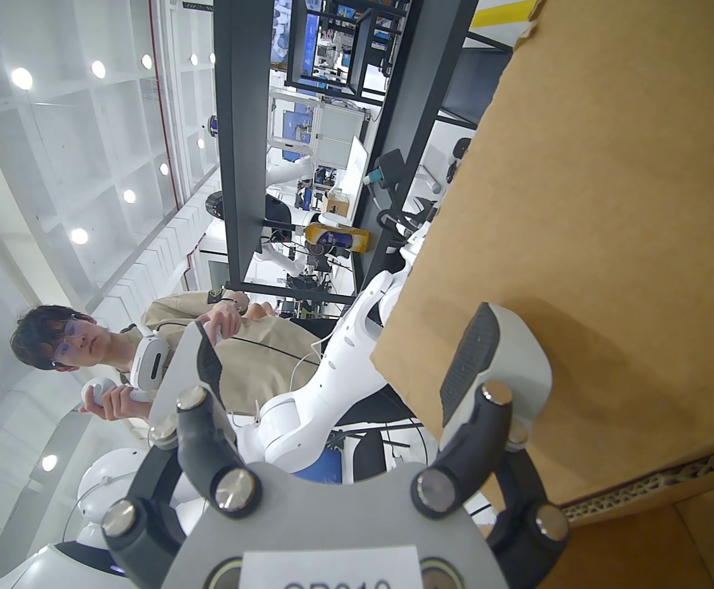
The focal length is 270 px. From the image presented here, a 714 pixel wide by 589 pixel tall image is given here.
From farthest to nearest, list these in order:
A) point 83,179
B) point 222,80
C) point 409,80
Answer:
point 83,179
point 409,80
point 222,80

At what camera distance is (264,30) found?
18.79 inches

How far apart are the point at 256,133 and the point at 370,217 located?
0.346 meters

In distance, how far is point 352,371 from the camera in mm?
386

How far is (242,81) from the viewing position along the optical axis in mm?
429

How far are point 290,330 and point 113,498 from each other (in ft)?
1.626

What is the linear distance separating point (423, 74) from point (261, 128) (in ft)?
1.223

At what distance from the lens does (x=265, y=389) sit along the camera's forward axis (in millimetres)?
719

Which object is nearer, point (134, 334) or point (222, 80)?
point (222, 80)

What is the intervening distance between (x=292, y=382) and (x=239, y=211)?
0.447 metres

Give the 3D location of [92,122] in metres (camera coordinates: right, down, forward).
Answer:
(-3.454, -2.373, 3.359)

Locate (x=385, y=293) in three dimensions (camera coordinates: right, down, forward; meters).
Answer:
(0.048, -0.002, 0.360)

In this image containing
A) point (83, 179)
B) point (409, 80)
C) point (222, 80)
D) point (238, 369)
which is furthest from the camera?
point (83, 179)

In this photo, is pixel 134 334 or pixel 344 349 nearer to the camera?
pixel 344 349

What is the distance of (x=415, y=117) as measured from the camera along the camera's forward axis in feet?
1.486

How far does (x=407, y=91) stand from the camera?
0.526 metres

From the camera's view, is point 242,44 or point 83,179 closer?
point 242,44

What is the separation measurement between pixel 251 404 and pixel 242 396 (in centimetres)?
3.0

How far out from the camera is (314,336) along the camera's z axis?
814mm

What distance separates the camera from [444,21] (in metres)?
0.376

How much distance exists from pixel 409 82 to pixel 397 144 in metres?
0.124

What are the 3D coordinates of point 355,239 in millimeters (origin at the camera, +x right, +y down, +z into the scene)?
(18, -151, 738)

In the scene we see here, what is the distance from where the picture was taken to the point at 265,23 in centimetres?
47.6
